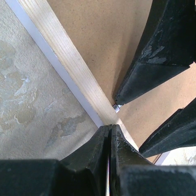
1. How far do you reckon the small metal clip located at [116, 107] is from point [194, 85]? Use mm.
135 mm
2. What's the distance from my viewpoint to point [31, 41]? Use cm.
12.6 cm
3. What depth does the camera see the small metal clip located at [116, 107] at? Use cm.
16.0 cm
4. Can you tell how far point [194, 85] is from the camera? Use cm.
22.7 cm
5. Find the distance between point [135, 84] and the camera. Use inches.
5.9 in
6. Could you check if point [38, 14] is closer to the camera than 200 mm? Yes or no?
yes
